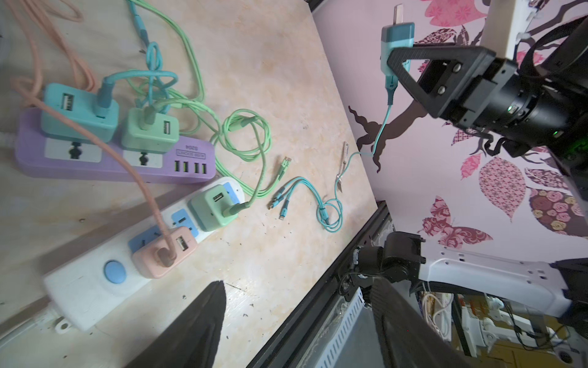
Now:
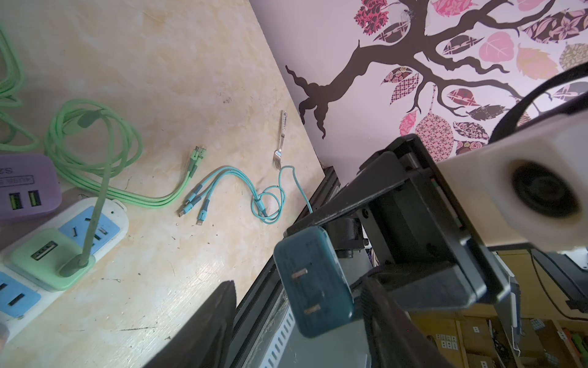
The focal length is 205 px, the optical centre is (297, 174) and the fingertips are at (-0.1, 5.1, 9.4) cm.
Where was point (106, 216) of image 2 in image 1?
[234, 191]
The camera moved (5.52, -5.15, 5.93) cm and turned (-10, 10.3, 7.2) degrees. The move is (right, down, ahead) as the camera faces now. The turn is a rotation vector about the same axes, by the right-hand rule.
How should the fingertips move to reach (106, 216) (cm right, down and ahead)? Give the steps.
In image 1: (234, 191)
Lens distortion: small
With the camera's turn undone = (234, 191) rotated by (10, -10.3, -7.2) degrees = (192, 166)
Disparity in x = 192 - 106 = 86 px
Pixels from centre = 192 - 297 = -105 px
Depth = (focal length × move right - pixels from centre × move ahead) / disparity = (205 × 5.52 - (-105) × 5.93) / 86 = (1131.6 - (-622.65)) / 86 = 1754.25 / 86 = 20.4 cm
Right of the camera ≈ -19.1 cm
Down from the camera ≈ 3.8 cm
From the fingertips = (right, down, depth) - fingertips = (-19.1, 3.8, 20.4) - (-0.1, 5.1, 9.4) = (-19.0, -1.3, 11.0) cm
Is that point where the fingertips would close? no
